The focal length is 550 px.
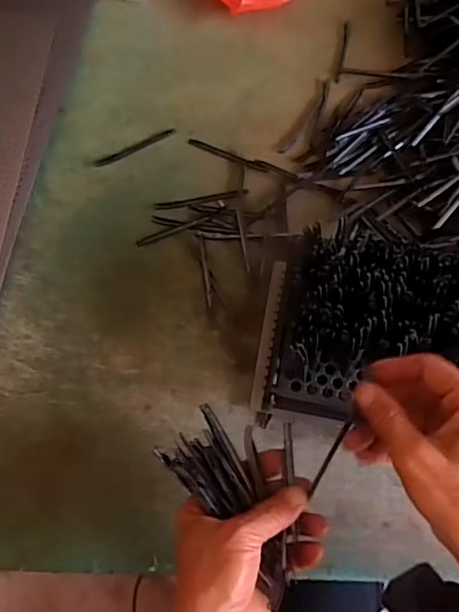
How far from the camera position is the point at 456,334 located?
386 millimetres

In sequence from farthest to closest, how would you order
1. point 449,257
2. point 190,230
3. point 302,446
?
point 190,230 → point 302,446 → point 449,257

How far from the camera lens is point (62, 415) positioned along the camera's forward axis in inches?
18.52

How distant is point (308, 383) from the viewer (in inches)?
16.67

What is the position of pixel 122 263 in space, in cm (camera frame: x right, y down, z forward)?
(-10.5, -4.2, 53.6)

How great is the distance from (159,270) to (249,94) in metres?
0.240

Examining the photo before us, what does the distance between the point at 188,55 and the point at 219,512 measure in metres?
0.516

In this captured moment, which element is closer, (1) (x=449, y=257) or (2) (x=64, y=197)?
(1) (x=449, y=257)

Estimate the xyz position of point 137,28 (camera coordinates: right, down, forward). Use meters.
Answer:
(-0.113, -0.342, 0.654)

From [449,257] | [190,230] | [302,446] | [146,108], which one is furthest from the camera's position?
[146,108]

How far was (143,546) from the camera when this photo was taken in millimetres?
434

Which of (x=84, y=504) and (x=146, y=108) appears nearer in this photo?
(x=84, y=504)

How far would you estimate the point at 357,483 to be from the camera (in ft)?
1.513

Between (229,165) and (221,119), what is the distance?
63 millimetres

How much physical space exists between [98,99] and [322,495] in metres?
0.473

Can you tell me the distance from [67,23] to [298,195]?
0.357 metres

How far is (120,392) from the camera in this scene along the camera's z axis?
0.482 meters

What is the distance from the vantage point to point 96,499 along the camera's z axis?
443 millimetres

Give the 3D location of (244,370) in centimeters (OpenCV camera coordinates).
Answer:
(1.3, 5.7, 49.2)

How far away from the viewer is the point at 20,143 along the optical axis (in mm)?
568

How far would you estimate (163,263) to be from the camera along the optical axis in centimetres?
53.6

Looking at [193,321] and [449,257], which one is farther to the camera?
[193,321]

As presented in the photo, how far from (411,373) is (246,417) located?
6.90 inches
